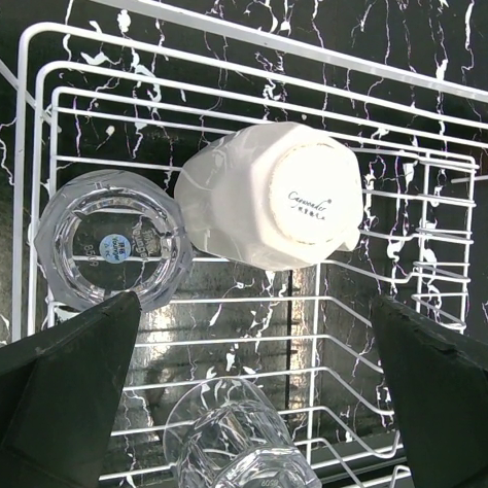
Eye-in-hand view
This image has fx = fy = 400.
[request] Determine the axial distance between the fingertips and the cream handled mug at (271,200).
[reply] Roughly 48 millimeters.
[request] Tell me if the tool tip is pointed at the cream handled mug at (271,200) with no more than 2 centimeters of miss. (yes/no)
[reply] yes
